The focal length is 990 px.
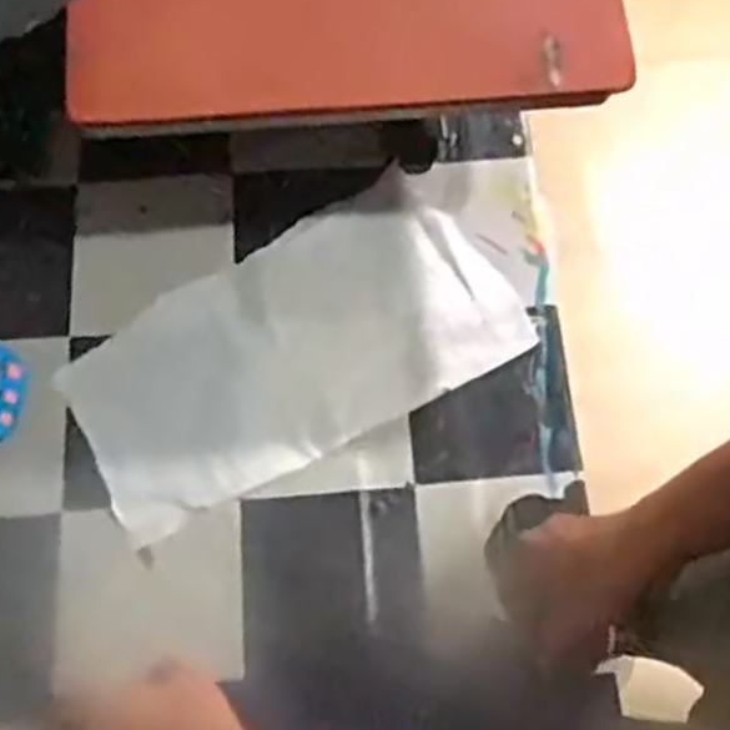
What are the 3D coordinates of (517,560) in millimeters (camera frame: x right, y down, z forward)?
(97, 124, 622)

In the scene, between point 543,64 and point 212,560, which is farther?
point 543,64

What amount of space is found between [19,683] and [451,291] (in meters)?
0.42

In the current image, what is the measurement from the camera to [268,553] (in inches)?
27.54

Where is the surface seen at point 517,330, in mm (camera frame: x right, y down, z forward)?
(118, -27, 759)

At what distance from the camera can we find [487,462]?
73.1 centimetres

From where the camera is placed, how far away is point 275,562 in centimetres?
69.8

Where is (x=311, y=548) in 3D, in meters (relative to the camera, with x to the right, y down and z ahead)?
(-0.038, 0.130, 0.702)

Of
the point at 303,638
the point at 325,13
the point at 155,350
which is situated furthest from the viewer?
the point at 325,13

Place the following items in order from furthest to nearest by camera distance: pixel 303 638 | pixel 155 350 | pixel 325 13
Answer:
1. pixel 325 13
2. pixel 155 350
3. pixel 303 638

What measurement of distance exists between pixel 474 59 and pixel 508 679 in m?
0.53

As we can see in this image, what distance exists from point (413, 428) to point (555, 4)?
0.38m

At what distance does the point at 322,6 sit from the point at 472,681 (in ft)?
1.82

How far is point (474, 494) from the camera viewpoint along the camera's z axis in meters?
0.71

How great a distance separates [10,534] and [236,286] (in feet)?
0.79

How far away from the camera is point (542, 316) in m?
0.76

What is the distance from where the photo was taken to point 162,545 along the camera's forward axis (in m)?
0.70

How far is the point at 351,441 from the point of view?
0.73 metres

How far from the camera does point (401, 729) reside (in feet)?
2.11

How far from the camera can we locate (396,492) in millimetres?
714

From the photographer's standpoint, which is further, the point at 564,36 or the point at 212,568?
the point at 564,36

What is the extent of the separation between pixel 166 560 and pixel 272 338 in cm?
17.8
